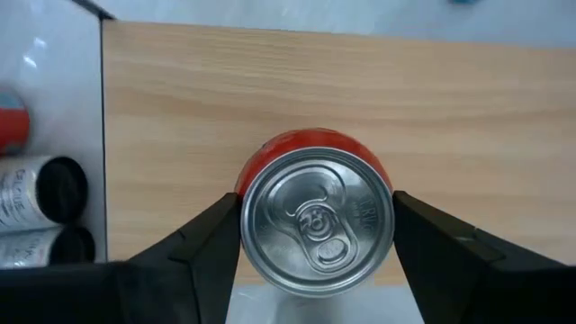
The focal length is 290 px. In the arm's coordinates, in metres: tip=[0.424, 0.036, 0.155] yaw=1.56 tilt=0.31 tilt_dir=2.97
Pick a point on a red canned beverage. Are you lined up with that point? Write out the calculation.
Red canned beverage: pixel (317, 220)
Where the gripper would land: (316, 211)
Error right in the image ≈ -0.001 m
Error up in the image ≈ -0.001 m
Image right, in the arm's axes = (cos(yaw), sin(yaw)) = (cos(1.56), sin(1.56)) = (0.011, 1.000)
Image up, in the arm's axes = (-sin(yaw), cos(yaw)) = (-1.000, 0.011)
Move = error right × image right + error up × image up = -0.001 × (0.011, 1.000) + (-0.001) × (-1.000, 0.011) = (0.001, -0.001) m
Target = tip + move = (0.424, 0.036) + (0.001, -0.001) = (0.425, 0.035) m
Length of the move = √(0.001² + (-0.001)²) = 0.001 m
Lined up (within 0.02 m)? 0.001 < 0.02, so yes
